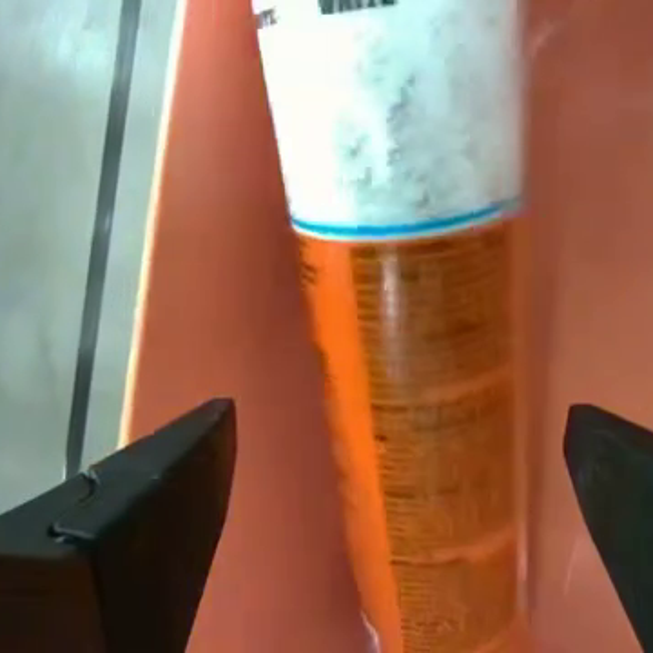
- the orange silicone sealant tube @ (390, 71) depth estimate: 9cm
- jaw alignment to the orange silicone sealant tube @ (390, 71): left 1cm, then up 6cm
